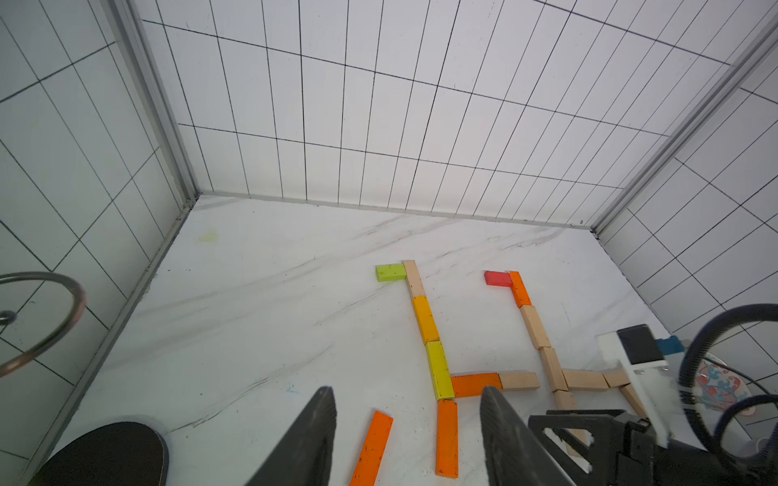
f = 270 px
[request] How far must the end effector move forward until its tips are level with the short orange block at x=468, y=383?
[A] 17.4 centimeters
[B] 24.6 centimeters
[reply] B
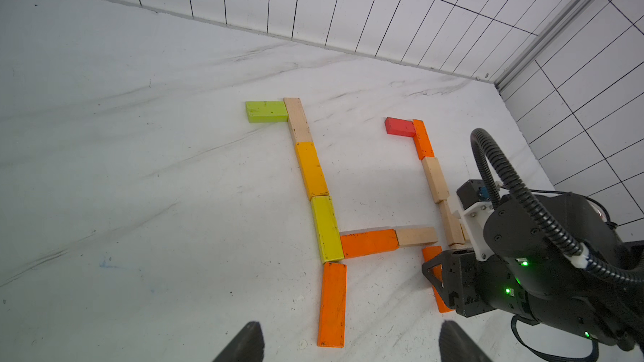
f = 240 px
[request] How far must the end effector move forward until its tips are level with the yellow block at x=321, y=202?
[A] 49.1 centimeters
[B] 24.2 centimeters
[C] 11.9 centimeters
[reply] B
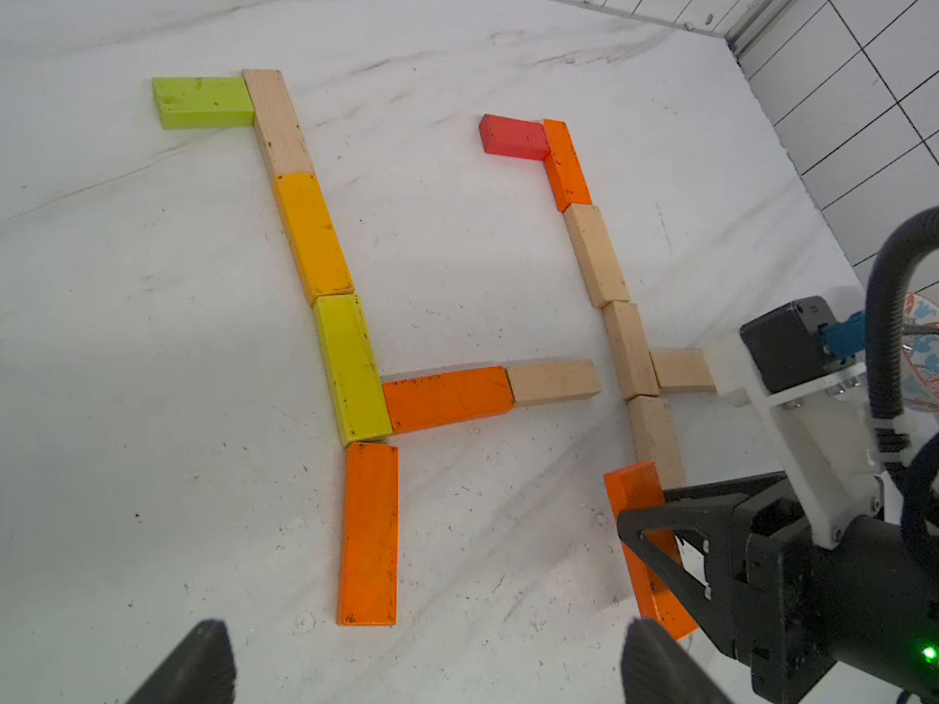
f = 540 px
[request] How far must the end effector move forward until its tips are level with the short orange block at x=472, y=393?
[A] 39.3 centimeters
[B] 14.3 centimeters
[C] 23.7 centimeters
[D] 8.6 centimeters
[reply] C
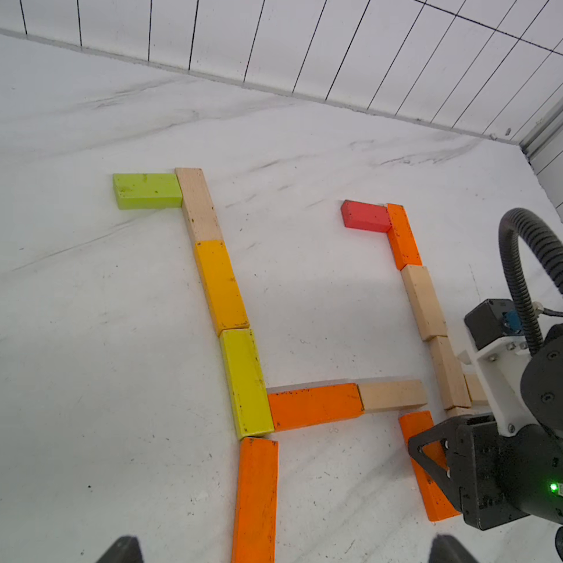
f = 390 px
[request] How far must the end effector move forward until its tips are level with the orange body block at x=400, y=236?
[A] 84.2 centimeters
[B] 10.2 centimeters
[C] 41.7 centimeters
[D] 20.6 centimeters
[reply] C
